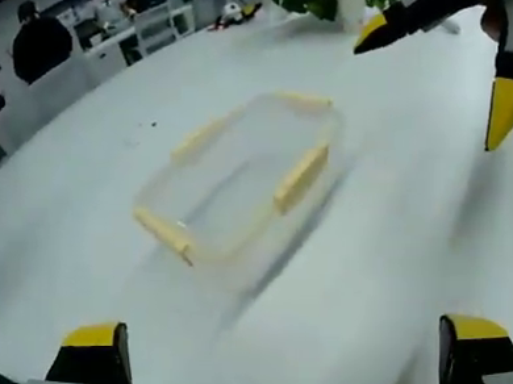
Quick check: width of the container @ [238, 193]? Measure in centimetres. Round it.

13 cm

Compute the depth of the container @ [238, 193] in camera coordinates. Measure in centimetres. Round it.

28 cm

